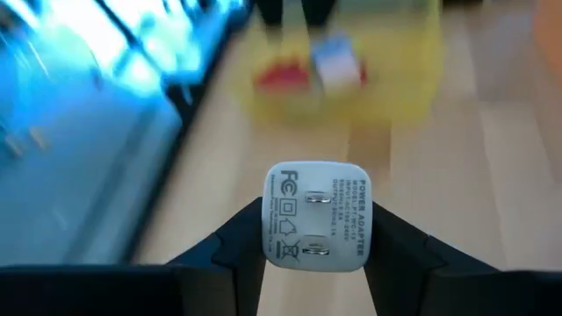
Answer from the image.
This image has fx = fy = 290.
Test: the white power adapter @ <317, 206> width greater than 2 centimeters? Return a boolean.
True
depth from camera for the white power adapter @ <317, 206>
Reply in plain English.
Roughly 8.0 centimeters from the viewpoint.
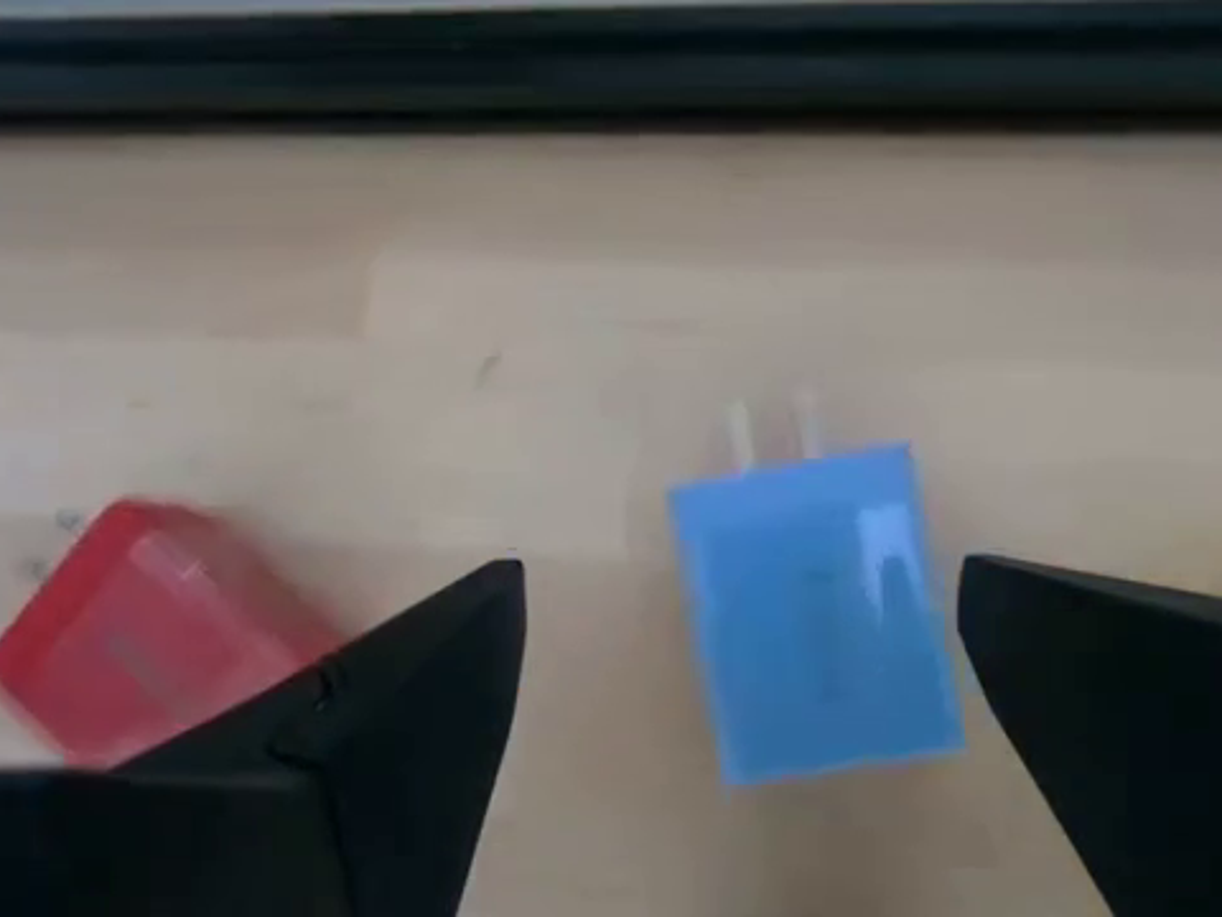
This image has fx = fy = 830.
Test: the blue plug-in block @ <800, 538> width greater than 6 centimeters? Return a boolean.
False
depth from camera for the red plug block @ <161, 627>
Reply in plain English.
Roughly 16.2 centimeters from the viewpoint.
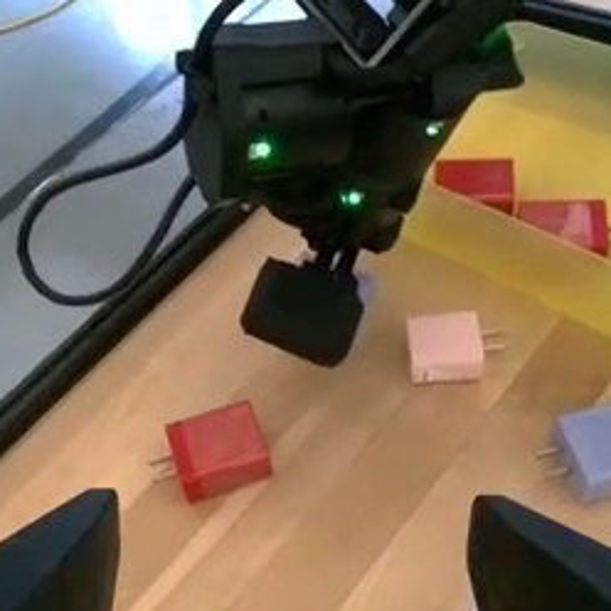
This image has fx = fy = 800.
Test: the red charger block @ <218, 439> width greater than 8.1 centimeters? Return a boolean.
False
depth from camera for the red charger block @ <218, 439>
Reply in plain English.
Roughly 47.7 centimeters from the viewpoint.
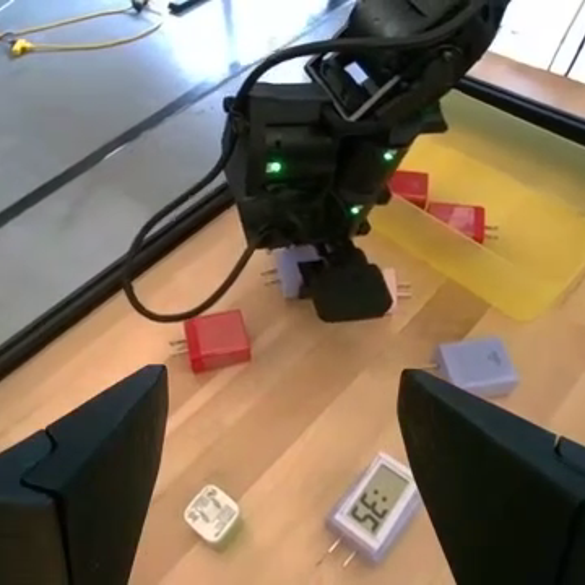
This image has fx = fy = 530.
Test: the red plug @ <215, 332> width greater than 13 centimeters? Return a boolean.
False
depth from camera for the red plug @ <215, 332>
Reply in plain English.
Roughly 47.7 centimeters from the viewpoint.
